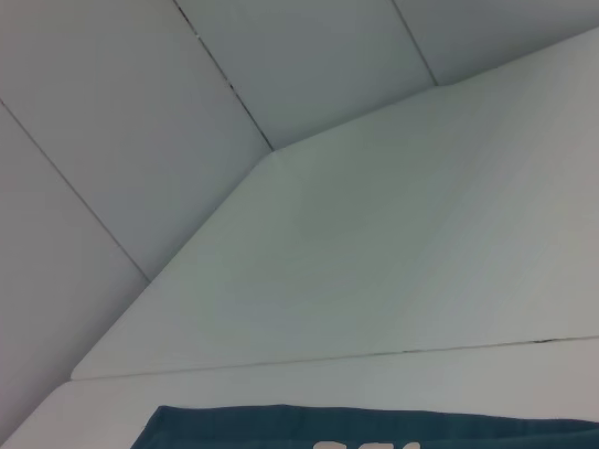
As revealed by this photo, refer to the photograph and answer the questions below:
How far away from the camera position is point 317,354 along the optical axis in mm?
615

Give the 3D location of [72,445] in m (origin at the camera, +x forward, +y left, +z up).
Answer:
(0.758, 0.257, -0.250)

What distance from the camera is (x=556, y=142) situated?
691 millimetres

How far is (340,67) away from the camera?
1.129 m

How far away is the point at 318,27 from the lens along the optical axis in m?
1.098

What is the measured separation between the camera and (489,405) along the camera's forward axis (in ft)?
1.454

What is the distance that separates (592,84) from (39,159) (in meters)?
0.765

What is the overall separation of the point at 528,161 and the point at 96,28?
74.3 cm

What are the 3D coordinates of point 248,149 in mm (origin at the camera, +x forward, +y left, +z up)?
(1299, 99, 146)

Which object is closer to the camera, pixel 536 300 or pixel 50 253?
pixel 536 300

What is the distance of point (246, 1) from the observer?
1.133m

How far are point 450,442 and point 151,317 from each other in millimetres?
601

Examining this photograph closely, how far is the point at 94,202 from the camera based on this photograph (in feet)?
3.497

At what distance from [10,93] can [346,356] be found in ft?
2.277

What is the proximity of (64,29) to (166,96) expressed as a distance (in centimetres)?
19.8

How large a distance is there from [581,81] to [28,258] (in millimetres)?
780

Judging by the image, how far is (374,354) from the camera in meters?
0.565

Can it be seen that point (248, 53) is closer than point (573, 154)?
No

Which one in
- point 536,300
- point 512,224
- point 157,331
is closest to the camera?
point 536,300

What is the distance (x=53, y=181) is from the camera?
1024 mm

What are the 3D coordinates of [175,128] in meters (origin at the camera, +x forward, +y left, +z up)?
(1.189, 0.220, 0.171)

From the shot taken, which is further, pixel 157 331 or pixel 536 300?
pixel 157 331

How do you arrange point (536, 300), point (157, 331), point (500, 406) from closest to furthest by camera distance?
point (500, 406) → point (536, 300) → point (157, 331)
